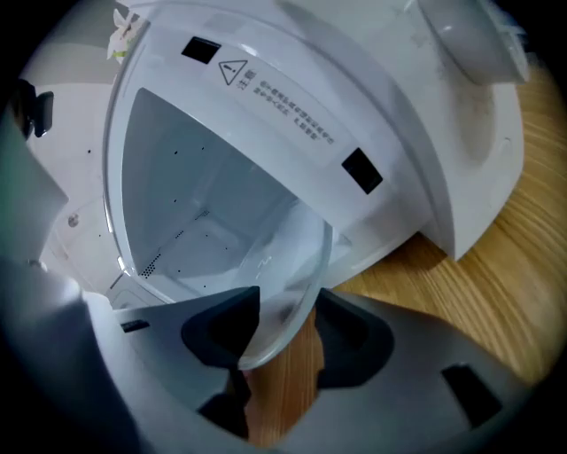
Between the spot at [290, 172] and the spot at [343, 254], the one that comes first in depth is the spot at [290, 172].
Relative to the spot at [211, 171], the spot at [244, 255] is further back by 73 millimetres.
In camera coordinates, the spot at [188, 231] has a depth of 278 millimetres.
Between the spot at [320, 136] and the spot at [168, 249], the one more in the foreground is the spot at [320, 136].
